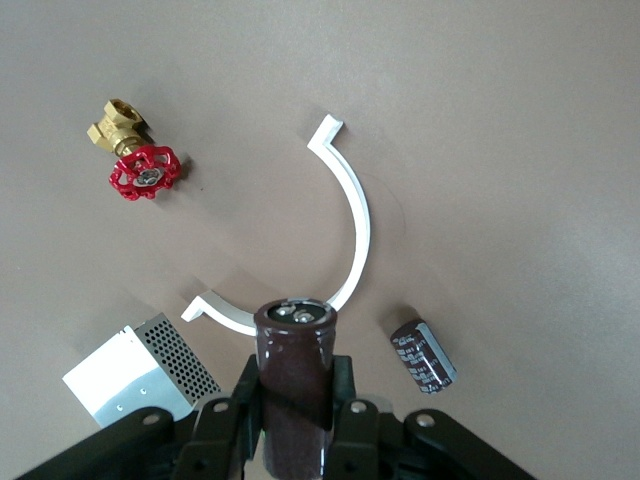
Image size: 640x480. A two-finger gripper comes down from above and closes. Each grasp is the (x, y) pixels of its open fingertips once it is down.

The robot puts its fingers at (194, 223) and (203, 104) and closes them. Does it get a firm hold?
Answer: No

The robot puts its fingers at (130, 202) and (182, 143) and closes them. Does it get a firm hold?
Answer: Yes

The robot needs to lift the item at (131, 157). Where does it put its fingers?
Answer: [[131, 146], [179, 193]]

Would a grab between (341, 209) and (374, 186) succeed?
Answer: Yes

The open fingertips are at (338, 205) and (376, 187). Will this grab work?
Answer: Yes

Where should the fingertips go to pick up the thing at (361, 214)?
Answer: [[339, 212], [383, 208]]

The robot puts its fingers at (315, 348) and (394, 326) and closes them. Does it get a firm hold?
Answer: No

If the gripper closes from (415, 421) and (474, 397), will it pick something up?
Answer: No

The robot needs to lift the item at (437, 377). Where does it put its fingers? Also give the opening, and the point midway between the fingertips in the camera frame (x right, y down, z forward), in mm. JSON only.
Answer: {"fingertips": [[394, 362], [453, 334]], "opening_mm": 50, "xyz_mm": [76, 79, 293]}

